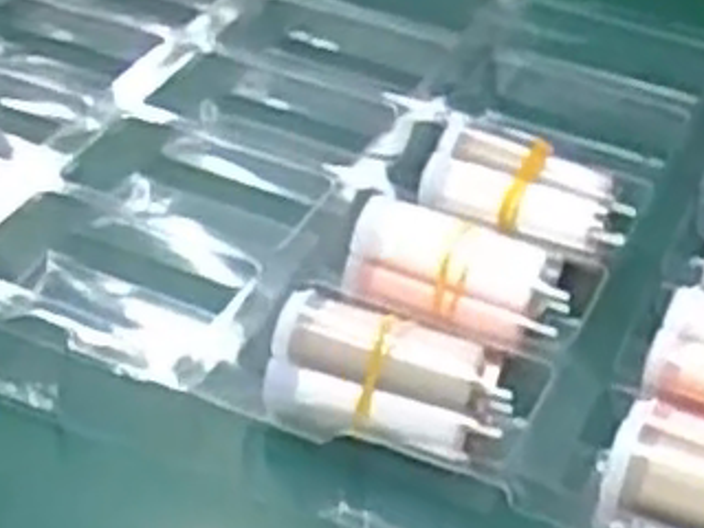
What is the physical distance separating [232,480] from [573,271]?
136mm

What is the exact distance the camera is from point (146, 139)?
21.27 inches

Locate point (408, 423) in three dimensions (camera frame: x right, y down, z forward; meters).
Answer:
(0.016, 0.047, 0.411)

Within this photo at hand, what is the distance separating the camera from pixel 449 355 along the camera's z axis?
0.409 m

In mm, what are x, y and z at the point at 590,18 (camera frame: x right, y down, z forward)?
(104, -107, 611)

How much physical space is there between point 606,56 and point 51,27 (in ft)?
0.785

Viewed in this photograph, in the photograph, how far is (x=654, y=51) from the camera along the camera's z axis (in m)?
0.599

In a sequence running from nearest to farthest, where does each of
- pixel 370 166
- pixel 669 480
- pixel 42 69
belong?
pixel 669 480, pixel 370 166, pixel 42 69

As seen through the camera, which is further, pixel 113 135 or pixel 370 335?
pixel 113 135

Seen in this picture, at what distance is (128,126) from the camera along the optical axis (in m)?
0.535

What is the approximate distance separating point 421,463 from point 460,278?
0.066 meters

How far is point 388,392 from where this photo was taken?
0.410m

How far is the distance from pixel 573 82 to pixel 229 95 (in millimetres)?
145

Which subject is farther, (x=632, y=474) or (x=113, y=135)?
(x=113, y=135)

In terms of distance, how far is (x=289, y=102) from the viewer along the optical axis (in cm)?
57.4

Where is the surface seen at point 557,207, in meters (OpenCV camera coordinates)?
(0.070, -0.019, 0.477)

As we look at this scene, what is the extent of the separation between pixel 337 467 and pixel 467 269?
78 millimetres

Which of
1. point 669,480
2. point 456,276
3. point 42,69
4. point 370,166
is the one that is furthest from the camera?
point 42,69

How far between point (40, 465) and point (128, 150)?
0.499 feet

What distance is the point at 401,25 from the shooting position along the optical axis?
60.6 cm

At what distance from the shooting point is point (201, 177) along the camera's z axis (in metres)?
0.548

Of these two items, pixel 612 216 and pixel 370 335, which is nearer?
pixel 370 335

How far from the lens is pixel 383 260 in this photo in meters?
0.455
